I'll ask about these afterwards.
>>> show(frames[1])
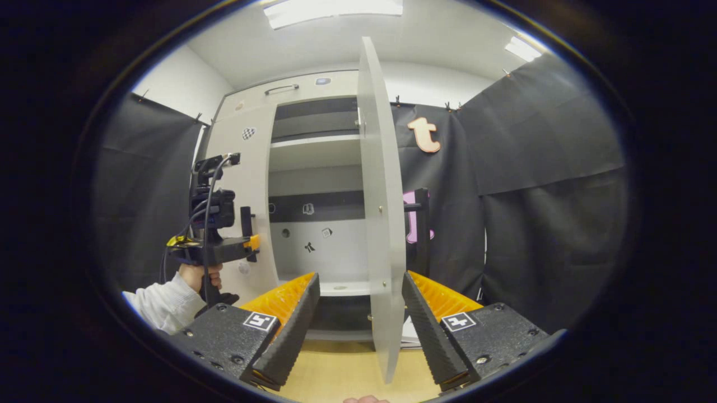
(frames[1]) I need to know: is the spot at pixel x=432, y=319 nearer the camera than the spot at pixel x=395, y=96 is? Yes.
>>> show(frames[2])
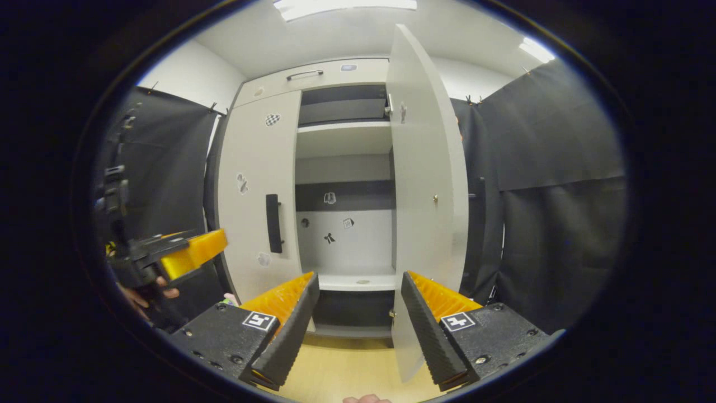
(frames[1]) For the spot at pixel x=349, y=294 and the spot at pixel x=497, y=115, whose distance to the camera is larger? Given the spot at pixel x=349, y=294 and the spot at pixel x=497, y=115, the farther one from the lens is the spot at pixel x=497, y=115.
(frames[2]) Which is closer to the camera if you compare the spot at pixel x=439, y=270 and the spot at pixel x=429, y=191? Comparing how far the spot at pixel x=439, y=270 and the spot at pixel x=429, y=191 are from the camera, the nearer is the spot at pixel x=439, y=270.
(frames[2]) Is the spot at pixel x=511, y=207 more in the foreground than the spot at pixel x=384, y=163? No.
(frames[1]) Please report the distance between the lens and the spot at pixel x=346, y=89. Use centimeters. The camera's distance to the spot at pixel x=346, y=89 comes out to 41.9 cm.
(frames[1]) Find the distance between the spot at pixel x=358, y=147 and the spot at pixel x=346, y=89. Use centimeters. From the spot at pixel x=358, y=147 to the spot at pixel x=346, y=89 it is 20.9 cm.
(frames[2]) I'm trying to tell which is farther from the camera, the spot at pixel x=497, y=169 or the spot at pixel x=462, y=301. Ranking the spot at pixel x=497, y=169 and the spot at pixel x=462, y=301 by depth, the farther comes out as the spot at pixel x=497, y=169.
